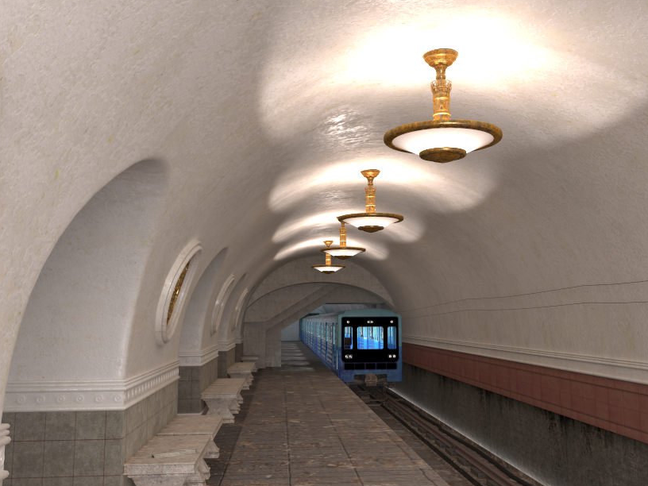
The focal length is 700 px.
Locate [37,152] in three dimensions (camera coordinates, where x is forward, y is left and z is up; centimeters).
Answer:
(311, 125, 39)

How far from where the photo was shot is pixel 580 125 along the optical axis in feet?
22.1

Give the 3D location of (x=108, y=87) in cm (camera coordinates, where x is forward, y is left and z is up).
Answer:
(339, 103, 74)

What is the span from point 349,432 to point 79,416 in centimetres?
565

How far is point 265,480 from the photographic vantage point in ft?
25.5

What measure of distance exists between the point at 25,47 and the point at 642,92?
4.85 metres

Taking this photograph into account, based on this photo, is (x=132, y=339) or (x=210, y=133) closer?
(x=210, y=133)

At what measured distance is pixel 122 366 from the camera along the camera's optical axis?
20.5 ft

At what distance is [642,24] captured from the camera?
4.85 m

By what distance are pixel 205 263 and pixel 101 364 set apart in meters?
3.58

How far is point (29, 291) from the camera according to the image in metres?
3.62

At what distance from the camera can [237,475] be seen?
808 centimetres

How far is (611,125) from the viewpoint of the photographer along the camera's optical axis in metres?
6.41

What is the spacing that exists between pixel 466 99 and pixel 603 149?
57.0 inches

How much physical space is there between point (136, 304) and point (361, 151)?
4.21 meters

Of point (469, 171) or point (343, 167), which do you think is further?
point (343, 167)

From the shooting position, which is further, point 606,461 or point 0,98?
point 606,461

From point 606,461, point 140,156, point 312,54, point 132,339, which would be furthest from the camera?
point 606,461

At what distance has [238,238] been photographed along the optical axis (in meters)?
11.3

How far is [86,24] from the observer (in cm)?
282

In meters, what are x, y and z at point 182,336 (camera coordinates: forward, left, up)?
(12.19, 2.42, -1.59)

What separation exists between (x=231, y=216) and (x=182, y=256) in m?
1.75

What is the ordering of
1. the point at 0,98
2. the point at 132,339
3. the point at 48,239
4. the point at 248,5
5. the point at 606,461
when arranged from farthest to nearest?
the point at 606,461 > the point at 132,339 > the point at 248,5 > the point at 48,239 > the point at 0,98
